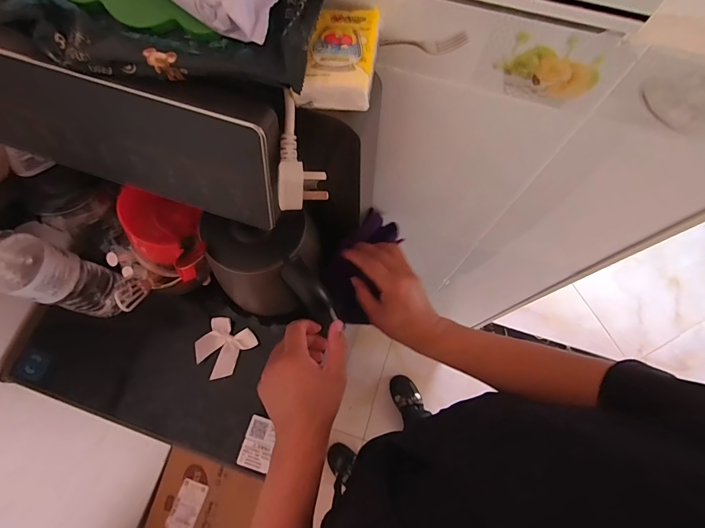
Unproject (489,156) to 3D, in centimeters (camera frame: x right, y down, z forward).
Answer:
(15.2, -11.9, 41.4)

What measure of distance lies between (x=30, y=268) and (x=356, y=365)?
108.7cm

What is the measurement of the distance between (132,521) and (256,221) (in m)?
1.047

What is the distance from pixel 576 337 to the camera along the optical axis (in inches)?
54.55

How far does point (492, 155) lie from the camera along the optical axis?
0.411 m

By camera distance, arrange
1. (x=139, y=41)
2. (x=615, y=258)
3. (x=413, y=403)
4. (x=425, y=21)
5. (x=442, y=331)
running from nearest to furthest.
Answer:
(x=139, y=41) < (x=425, y=21) < (x=442, y=331) < (x=615, y=258) < (x=413, y=403)

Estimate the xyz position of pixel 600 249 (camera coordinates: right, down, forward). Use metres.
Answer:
(0.348, -0.021, 0.525)

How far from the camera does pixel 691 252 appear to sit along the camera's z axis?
1.412m

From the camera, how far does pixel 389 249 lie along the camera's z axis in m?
0.460

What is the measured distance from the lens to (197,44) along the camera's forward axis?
0.238 meters

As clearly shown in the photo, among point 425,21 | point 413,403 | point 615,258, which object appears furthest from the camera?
point 413,403

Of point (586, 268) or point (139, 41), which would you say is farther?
point (586, 268)

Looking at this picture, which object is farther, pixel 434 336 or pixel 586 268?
pixel 586 268

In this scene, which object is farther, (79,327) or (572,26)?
(79,327)

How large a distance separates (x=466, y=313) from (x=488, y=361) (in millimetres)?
285

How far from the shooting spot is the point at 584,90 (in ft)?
0.933

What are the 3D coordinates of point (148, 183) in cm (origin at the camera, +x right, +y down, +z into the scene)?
(-17.5, -6.9, 32.1)

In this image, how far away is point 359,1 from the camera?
27.1 cm

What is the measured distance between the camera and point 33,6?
234 mm

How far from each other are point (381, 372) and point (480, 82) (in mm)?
1151

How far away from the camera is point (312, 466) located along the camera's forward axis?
12.96 inches

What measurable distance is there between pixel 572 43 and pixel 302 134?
0.263 metres

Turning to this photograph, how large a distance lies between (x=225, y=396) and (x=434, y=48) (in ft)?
1.503
